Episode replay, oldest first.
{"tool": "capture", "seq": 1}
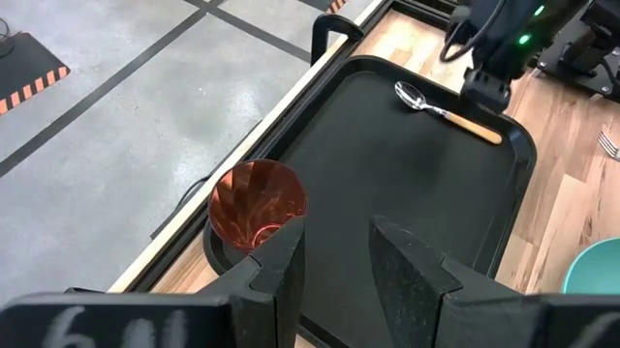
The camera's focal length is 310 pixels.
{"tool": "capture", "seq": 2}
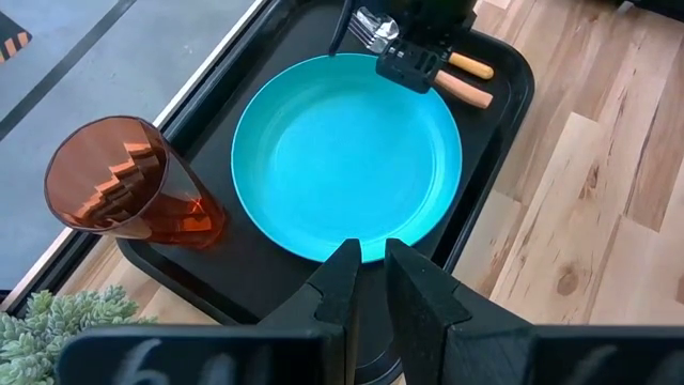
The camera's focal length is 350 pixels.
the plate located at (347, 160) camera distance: 41 cm
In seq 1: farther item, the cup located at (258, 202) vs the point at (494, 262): the point at (494, 262)
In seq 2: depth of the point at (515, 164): 41 cm
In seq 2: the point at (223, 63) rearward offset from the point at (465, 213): 6 cm
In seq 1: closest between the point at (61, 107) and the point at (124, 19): the point at (61, 107)
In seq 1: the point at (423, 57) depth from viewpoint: 60 cm
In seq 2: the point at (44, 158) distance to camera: 141 cm
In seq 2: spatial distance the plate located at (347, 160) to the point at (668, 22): 49 cm
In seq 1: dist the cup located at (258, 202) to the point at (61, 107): 183 cm
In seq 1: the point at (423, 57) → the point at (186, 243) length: 53 cm
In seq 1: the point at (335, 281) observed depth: 40 cm
